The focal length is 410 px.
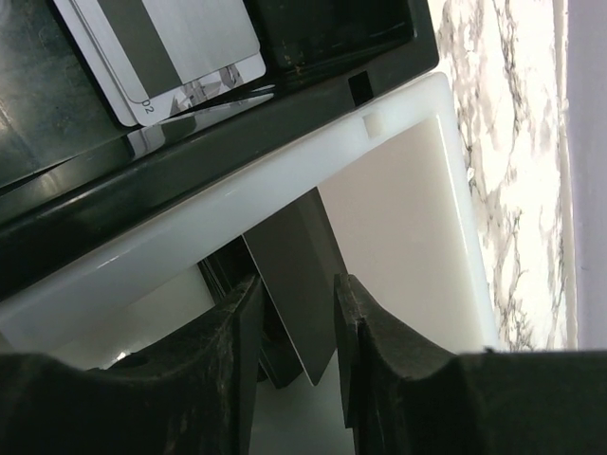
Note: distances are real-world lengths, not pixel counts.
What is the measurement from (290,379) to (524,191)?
0.25 m

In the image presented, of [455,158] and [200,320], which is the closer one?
[200,320]

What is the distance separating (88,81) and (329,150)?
0.09 meters

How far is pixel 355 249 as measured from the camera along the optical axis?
0.580ft

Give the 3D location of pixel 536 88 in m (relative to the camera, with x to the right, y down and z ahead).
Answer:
(0.184, -0.110, 0.316)

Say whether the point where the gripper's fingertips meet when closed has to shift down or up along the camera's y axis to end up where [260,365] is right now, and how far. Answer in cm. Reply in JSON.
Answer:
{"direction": "down", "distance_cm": 4.1}

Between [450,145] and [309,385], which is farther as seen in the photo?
[309,385]

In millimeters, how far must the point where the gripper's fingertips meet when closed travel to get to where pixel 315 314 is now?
34

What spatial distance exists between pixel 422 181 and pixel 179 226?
8.6 centimetres

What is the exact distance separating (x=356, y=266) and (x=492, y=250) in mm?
169

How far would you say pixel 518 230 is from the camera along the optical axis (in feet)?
1.06

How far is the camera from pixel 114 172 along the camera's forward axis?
0.235 ft

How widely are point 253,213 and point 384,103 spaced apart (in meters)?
0.05

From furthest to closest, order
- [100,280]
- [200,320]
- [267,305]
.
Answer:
[267,305] > [200,320] > [100,280]

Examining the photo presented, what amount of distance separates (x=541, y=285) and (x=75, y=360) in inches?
14.43

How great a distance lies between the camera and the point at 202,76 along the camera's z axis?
14.6 cm

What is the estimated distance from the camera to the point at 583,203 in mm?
392

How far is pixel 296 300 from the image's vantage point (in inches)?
6.66

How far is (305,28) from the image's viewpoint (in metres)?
0.14

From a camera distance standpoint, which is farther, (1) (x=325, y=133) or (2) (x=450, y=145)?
(2) (x=450, y=145)

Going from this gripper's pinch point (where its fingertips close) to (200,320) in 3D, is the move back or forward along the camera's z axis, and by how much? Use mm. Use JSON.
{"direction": "back", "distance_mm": 54}

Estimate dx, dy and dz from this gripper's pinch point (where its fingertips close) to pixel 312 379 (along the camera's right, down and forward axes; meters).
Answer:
(0.005, 0.048, 0.031)

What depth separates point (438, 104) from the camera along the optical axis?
120 mm

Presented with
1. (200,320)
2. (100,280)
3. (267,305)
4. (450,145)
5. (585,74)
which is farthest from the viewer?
(585,74)

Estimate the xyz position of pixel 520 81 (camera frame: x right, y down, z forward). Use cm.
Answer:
(16.2, -10.9, 30.0)

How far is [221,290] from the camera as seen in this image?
16.4 cm

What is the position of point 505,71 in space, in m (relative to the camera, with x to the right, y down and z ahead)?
(0.143, -0.111, 0.286)
